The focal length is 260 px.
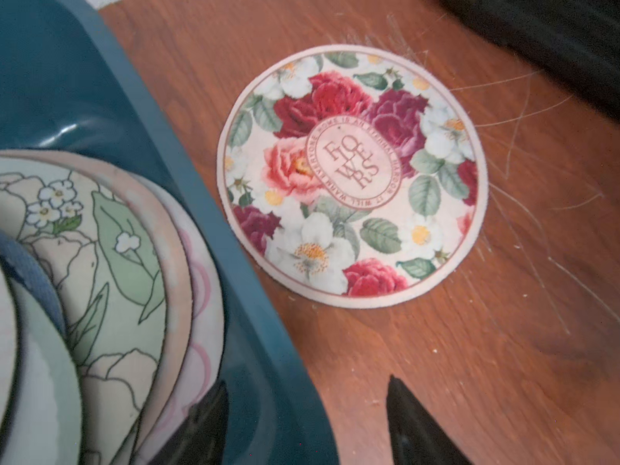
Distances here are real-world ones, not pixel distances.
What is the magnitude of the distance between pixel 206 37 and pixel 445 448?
0.27m

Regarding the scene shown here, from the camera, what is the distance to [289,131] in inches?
7.34

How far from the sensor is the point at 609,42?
169 mm

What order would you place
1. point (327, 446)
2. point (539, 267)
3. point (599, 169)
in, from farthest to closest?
1. point (599, 169)
2. point (539, 267)
3. point (327, 446)

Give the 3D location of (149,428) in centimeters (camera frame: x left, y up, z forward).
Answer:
(7.7, -8.8, 12.3)

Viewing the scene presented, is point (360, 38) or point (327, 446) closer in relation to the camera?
point (327, 446)

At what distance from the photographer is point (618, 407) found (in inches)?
5.89

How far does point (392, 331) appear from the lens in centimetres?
15.4

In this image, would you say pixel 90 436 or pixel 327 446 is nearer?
pixel 327 446

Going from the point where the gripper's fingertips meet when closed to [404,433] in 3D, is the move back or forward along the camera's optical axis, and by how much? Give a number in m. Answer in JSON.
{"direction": "back", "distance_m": 0.019}

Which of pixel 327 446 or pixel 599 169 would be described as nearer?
pixel 327 446

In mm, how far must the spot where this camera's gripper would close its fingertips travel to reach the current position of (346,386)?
60

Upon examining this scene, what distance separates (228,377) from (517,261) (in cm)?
19.0

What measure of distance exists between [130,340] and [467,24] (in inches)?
12.71

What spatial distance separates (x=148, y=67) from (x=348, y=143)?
0.16 metres

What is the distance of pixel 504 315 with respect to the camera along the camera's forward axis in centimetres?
16.0

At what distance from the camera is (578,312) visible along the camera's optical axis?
0.16 metres

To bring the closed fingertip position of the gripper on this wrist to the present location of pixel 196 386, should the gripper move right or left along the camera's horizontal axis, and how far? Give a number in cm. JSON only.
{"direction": "left", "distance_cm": 5.9}

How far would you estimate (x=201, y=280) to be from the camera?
14.5cm

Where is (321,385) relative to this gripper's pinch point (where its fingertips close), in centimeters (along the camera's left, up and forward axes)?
(-0.6, -2.7, 4.8)

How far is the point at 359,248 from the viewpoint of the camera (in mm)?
166

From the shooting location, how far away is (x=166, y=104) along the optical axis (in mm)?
188

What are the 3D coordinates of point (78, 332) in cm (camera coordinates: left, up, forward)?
(11.2, -4.5, 12.5)

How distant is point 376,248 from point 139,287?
0.448ft

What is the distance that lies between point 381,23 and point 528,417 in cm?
27.9

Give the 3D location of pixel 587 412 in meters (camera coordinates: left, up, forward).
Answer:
(-0.160, -0.097, 0.148)

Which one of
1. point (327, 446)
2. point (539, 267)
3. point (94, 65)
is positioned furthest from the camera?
point (539, 267)
